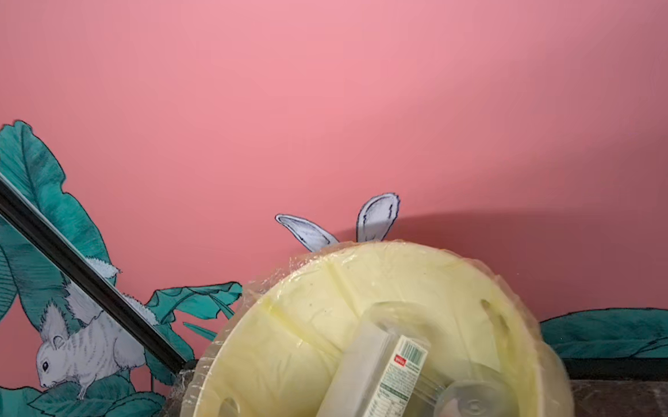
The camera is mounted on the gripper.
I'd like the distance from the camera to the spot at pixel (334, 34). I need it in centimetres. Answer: 37.2 centimetres.
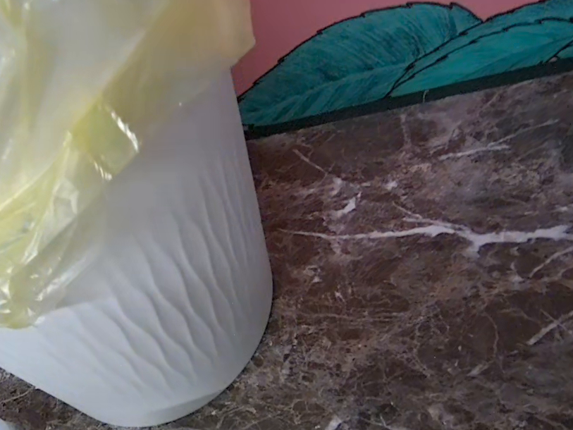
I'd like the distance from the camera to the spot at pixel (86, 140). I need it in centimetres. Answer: 14.8 centimetres.
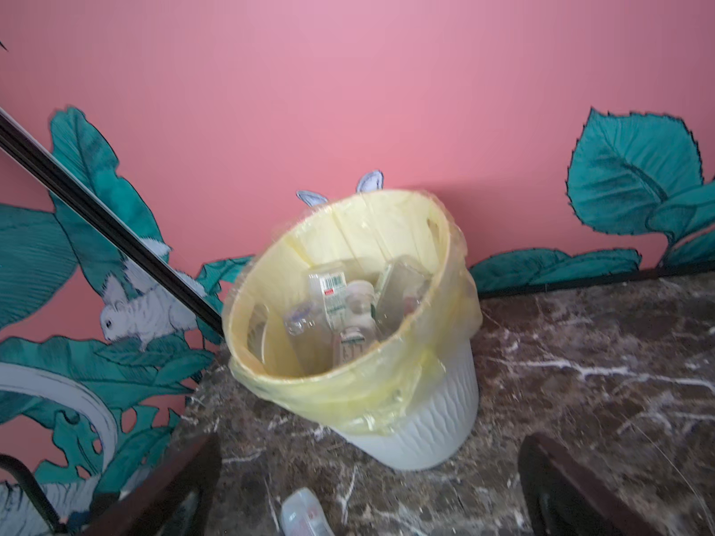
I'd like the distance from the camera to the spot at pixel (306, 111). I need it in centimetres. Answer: 46.5 centimetres.
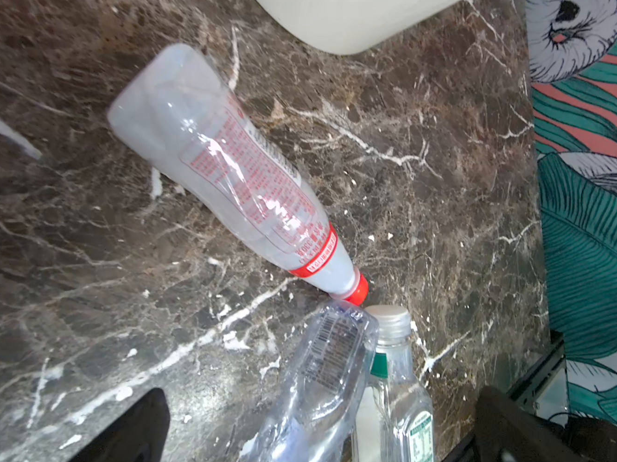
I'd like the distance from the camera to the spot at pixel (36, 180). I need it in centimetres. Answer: 15.9 centimetres.
